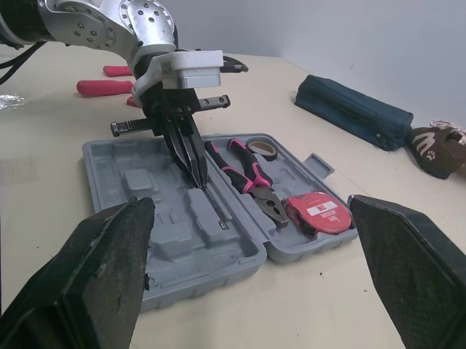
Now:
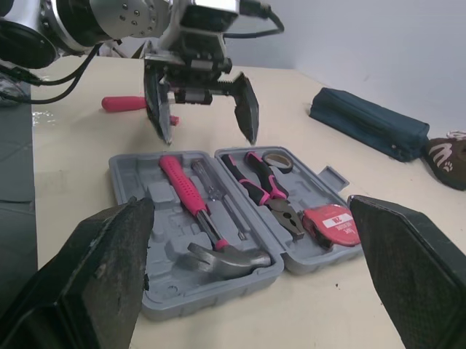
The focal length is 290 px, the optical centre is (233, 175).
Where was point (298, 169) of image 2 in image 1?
[282, 157]
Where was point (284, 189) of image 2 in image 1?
[268, 177]
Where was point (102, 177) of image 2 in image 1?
[75, 164]
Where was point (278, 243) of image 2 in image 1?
[261, 232]
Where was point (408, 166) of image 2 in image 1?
[392, 155]
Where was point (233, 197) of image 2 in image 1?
[215, 185]
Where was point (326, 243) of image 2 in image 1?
[310, 231]
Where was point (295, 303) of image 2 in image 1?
[279, 293]
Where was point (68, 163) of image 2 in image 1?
[38, 150]
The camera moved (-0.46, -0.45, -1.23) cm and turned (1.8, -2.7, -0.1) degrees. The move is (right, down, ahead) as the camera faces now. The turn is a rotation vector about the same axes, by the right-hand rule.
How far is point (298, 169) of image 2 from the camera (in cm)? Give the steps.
In image 1: (282, 157)
Lens distortion: small
Without the rotation = (282, 157) rotated by (-1.8, 2.7, 0.1) degrees = (296, 166)
Disparity in y = 166 - 169 = -3 px, too small to triangulate
Estimated depth ≈ 41.0 cm
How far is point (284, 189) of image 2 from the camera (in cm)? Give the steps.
In image 1: (268, 177)
Lens distortion: small
Without the rotation = (268, 177) rotated by (-1.8, 2.7, 0.1) degrees = (282, 186)
Disparity in y = 186 - 189 = -3 px, too small to triangulate
Estimated depth ≈ 34.6 cm
